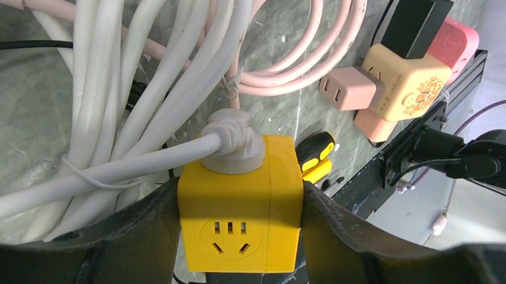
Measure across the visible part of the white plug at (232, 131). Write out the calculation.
True span ~ 3.0 cm
Opposite edges: (232, 109), (233, 173)
Span in the image = sqrt((233 - 232)**2 + (173 - 109)**2) = 64 px
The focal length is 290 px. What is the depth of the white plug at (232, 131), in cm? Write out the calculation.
Distance from the camera = focal length * true span / span in the image = 290 * 3.0 / 64 = 13.6 cm
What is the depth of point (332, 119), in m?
0.322
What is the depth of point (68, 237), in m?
0.075
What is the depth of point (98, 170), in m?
0.098
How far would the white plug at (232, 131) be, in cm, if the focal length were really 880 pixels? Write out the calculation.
Distance from the camera = focal length * true span / span in the image = 880 * 3.0 / 64 = 41.2 cm
